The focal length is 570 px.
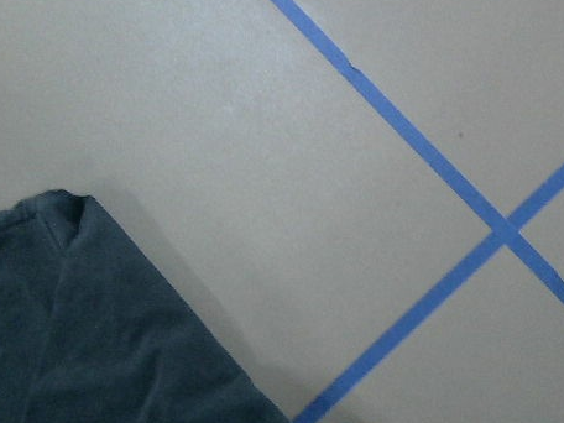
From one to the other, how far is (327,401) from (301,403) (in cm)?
1.4

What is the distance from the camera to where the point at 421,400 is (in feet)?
1.006

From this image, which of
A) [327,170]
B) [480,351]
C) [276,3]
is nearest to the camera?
[480,351]

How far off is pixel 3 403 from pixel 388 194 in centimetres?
24.6

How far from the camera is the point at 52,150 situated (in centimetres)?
36.1

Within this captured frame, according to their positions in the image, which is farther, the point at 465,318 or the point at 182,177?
the point at 182,177

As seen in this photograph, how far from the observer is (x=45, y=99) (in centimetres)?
36.8

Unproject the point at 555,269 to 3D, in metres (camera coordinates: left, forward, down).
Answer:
(-0.153, 0.310, 0.032)

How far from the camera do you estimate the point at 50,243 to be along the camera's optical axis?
33.5cm

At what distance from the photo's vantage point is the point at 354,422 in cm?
30.8

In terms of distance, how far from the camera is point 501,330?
0.308 metres

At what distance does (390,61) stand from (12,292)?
0.259m

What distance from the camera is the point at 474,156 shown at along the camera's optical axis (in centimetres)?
32.8

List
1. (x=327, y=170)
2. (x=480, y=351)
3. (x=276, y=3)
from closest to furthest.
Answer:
(x=480, y=351) → (x=327, y=170) → (x=276, y=3)

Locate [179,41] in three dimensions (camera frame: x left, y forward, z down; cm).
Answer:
(6.4, 36.6, -10.7)

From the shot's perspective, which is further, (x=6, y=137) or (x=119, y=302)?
(x=6, y=137)

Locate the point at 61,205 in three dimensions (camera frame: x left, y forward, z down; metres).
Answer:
(0.125, 0.336, -0.003)

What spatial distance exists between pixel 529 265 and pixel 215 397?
18.6 centimetres

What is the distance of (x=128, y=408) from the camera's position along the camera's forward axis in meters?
0.310

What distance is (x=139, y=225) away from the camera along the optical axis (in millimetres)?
345

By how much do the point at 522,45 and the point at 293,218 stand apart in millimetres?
173

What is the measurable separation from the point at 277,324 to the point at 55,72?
8.32 inches

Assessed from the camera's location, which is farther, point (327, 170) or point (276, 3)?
point (276, 3)
